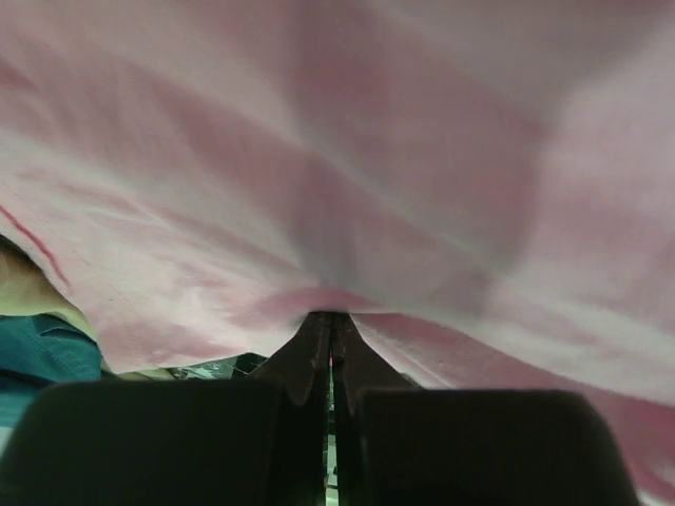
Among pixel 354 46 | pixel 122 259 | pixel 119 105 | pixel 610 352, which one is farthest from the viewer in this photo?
pixel 122 259

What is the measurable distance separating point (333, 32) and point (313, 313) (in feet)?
0.279

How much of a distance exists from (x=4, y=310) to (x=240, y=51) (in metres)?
0.146

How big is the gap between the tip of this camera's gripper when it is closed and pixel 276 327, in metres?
0.021

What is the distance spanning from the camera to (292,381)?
0.079 metres

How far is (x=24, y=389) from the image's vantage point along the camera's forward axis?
0.656ft

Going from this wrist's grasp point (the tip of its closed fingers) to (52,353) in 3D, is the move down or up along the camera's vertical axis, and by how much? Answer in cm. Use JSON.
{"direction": "down", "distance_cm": 2.8}

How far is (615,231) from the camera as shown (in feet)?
0.264

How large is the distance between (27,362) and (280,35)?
211mm

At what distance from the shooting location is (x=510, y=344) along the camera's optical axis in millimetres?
120

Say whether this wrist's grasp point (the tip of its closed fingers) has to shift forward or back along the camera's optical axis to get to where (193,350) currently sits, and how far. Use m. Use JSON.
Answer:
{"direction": "forward", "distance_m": 0.026}

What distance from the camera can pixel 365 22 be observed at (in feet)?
0.200

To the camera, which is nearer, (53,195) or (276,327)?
(53,195)

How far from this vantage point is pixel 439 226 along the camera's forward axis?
0.303ft

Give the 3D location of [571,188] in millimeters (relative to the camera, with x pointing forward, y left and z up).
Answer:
(76, -43, 13)

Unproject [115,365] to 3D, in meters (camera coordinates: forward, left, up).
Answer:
(0.182, 0.100, -0.049)

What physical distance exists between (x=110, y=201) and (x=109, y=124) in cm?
2.9

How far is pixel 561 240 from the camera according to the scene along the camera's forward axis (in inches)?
3.39

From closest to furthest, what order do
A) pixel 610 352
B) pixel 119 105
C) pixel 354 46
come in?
pixel 354 46 < pixel 119 105 < pixel 610 352

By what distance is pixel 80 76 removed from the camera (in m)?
0.080

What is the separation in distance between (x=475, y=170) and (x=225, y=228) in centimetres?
6.5

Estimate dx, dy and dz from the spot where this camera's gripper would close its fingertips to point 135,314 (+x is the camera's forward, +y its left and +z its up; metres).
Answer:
(0.018, 0.081, -0.004)

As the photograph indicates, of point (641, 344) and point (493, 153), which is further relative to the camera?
point (641, 344)

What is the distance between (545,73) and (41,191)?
0.411 ft

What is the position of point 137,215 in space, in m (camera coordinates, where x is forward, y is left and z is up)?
(0.115, 0.057, 0.012)

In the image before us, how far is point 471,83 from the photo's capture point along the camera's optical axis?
0.215 ft

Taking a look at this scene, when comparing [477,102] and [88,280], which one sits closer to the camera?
[477,102]
